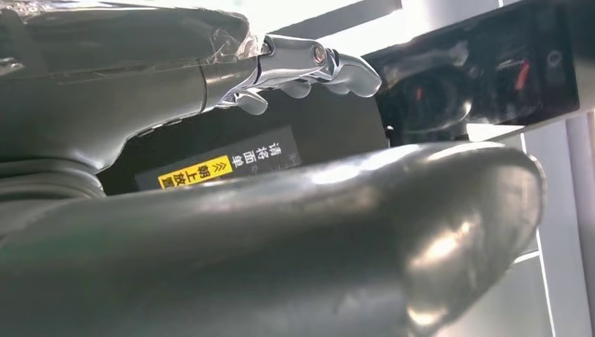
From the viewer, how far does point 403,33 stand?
201.6 cm

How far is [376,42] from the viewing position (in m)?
2.029

